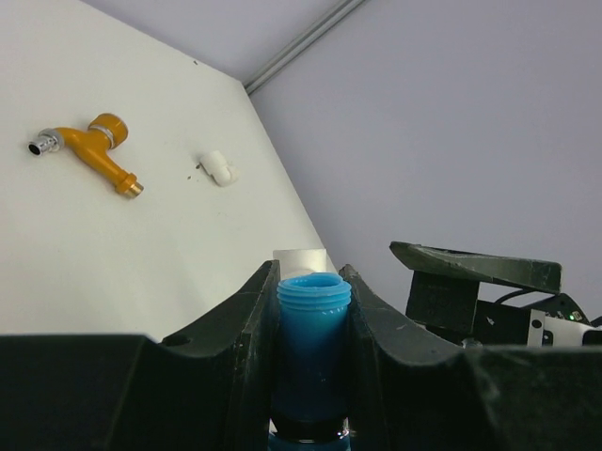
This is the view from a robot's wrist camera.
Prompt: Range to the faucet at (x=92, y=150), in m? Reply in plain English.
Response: The depth at the faucet at (x=92, y=150) is 0.403 m.

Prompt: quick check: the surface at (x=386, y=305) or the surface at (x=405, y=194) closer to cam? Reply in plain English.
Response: When the surface at (x=386, y=305) and the surface at (x=405, y=194) are compared by distance to the camera, the closer is the surface at (x=386, y=305).

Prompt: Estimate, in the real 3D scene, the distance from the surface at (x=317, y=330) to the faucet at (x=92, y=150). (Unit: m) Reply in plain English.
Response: Measured point to point, the surface at (x=317, y=330) and the faucet at (x=92, y=150) are 0.401 m apart.

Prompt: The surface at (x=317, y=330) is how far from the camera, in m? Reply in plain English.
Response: The surface at (x=317, y=330) appears at a camera distance of 0.101 m.

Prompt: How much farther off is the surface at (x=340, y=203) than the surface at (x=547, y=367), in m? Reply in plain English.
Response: Relative to the camera, the surface at (x=340, y=203) is deeper than the surface at (x=547, y=367) by 0.869 m.

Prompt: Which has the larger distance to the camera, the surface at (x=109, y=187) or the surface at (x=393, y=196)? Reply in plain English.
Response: Depth comparison of the surface at (x=109, y=187) and the surface at (x=393, y=196): the farther is the surface at (x=393, y=196).

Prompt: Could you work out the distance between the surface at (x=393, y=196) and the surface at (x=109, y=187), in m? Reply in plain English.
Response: The estimated distance from the surface at (x=109, y=187) to the surface at (x=393, y=196) is 0.602 m.

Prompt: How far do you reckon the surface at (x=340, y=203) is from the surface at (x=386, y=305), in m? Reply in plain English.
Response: The direct distance between the surface at (x=340, y=203) and the surface at (x=386, y=305) works out to 0.809 m.

